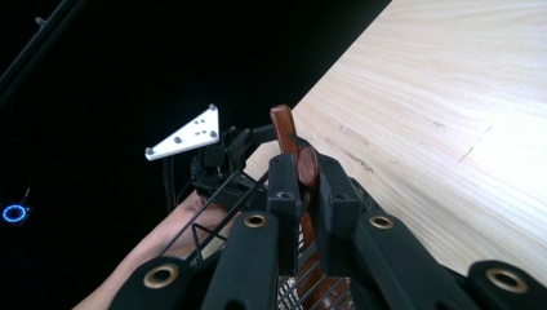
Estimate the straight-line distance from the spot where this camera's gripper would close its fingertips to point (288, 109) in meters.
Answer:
0.109

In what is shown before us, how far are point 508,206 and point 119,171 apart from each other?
1123mm

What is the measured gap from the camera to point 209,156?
0.301m

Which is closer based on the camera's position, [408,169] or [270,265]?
[270,265]

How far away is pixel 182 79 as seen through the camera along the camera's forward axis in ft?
3.086

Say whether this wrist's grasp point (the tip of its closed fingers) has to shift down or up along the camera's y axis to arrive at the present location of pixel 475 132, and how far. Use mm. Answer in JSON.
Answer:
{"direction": "up", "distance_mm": 31}

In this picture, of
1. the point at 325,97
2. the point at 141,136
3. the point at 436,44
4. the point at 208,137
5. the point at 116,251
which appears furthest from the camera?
the point at 116,251

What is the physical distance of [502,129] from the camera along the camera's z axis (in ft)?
0.828

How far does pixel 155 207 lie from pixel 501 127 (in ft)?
3.946

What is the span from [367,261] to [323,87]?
1.378 ft

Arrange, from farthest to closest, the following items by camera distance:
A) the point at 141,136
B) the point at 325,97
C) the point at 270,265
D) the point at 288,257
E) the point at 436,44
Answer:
the point at 141,136 > the point at 325,97 > the point at 436,44 > the point at 288,257 > the point at 270,265

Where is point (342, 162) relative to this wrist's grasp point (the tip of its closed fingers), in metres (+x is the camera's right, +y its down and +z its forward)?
(0.079, 0.000, 0.237)

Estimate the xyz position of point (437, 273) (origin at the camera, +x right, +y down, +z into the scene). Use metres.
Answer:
(0.032, 0.023, 0.054)

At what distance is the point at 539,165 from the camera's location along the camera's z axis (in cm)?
22.1

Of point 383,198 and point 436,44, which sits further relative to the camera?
point 436,44

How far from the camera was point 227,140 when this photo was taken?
1.210 feet

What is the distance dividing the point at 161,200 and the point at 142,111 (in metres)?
0.415

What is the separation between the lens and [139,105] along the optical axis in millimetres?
938

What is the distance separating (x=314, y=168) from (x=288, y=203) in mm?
24

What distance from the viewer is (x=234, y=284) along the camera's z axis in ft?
0.173

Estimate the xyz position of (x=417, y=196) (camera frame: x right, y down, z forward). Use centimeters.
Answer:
(14.0, 4.0, 26.9)

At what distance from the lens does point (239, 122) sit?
1.099m

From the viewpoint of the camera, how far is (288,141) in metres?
0.209

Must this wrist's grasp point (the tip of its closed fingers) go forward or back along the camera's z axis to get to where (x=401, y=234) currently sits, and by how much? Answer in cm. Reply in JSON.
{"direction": "back", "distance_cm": 4.6}

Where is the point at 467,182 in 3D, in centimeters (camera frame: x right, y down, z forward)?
(17.4, 2.4, 24.8)

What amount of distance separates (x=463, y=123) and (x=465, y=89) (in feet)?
0.144

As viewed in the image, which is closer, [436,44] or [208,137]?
[208,137]
